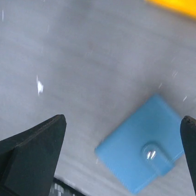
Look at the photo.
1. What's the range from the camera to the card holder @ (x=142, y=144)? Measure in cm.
23.0
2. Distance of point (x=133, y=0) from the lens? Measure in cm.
25.4
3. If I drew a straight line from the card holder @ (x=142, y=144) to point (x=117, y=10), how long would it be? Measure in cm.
17.5
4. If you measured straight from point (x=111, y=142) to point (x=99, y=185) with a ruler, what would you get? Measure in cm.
6.9
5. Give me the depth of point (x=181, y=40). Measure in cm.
23.7
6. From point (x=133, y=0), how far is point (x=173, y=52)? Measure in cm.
8.7
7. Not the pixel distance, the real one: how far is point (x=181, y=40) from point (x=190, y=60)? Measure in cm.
2.8
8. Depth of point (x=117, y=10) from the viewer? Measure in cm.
26.0
